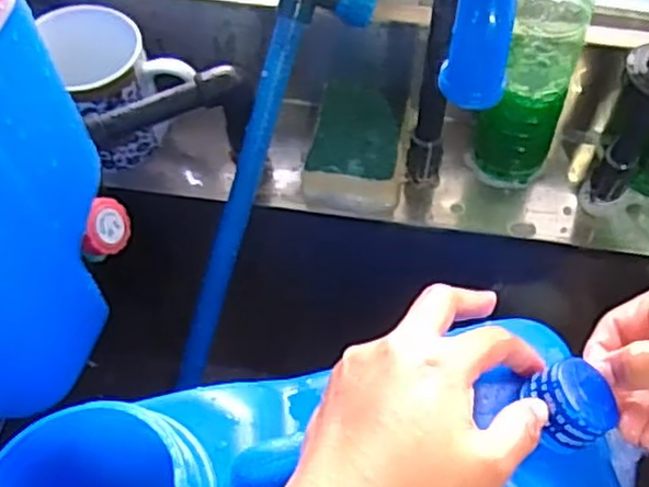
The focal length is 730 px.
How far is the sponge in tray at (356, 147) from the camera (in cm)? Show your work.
Edge pixels: (352, 82), (353, 212)
Real size ≈ 10.8 cm
Size in the image = √((353 − 352)² + (212 − 82)²) = 130 px
Distance = focal length × real size ÷ size in the image = 730 × 10.8 ÷ 130 = 60.6 cm
